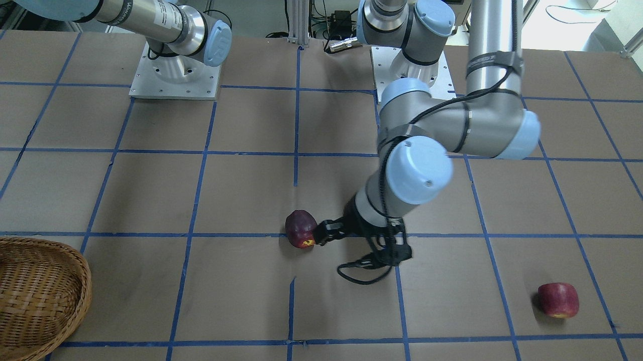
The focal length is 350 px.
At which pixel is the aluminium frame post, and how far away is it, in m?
(298, 9), 1.086 m
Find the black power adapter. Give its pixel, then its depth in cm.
(340, 23), 223.2 cm
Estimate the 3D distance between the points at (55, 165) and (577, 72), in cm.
162.8
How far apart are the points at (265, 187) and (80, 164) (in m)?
0.491
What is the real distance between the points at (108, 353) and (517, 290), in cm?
89.4
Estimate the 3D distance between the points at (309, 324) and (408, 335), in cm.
21.3
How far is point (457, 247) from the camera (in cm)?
86.0
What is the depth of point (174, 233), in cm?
83.9
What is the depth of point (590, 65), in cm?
121.9
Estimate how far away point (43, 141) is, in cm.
94.9
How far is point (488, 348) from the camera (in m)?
0.746
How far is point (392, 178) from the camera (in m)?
0.439
